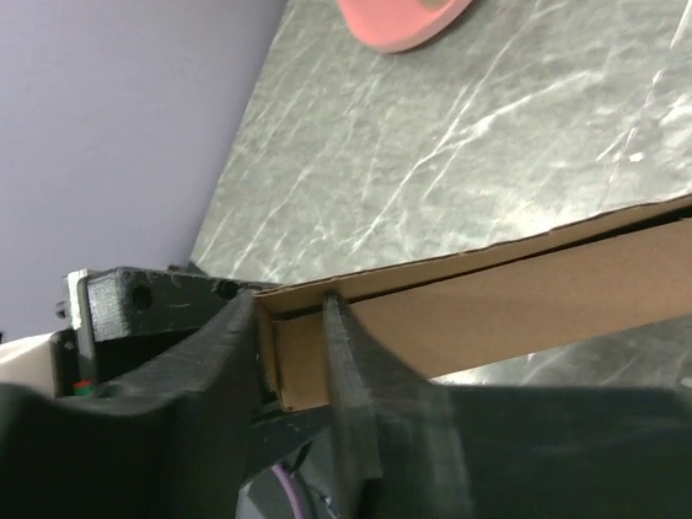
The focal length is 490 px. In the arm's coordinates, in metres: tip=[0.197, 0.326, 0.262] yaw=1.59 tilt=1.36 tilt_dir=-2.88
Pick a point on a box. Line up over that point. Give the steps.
Box: pixel (609, 272)
Spot straight below the gripper: (593, 371)
Error right in the picture ≈ 0.069 m
Error up in the picture ≈ 0.010 m
Picture right, in the arm's axes = (cos(yaw), sin(yaw)) = (cos(1.59), sin(1.59)) = (-0.019, 1.000)
Picture up, in the arm's axes = (-sin(yaw), cos(yaw)) = (-1.000, -0.019)
Move = error right × picture right + error up × picture up = 0.069 × (-0.019, 1.000) + 0.010 × (-1.000, -0.019) = (-0.011, 0.069) m
Target = tip + move = (0.197, 0.326) + (-0.011, 0.069) = (0.186, 0.395) m
Length of the move = √((-0.011)² + 0.069²) = 0.070 m
Lined up already (within 0.02 m)? 0.070 ≥ 0.02, so no
